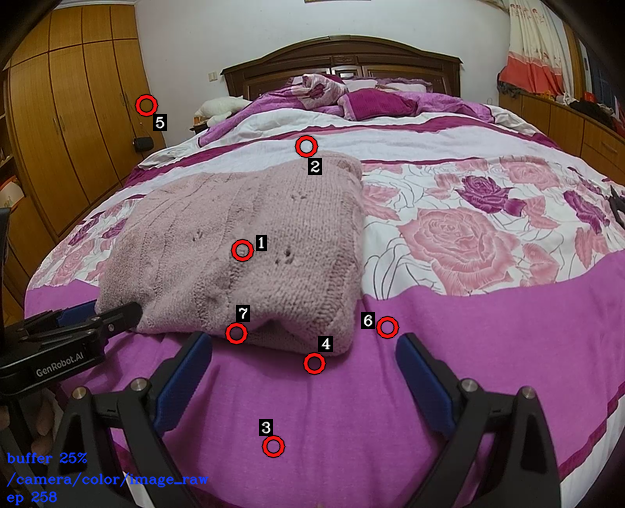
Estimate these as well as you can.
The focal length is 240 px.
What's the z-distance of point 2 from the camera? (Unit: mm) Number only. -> 445
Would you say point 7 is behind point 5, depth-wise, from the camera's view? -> No
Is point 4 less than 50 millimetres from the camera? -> No
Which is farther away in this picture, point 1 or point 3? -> point 1
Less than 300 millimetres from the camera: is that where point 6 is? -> Yes
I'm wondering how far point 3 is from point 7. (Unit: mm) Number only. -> 61
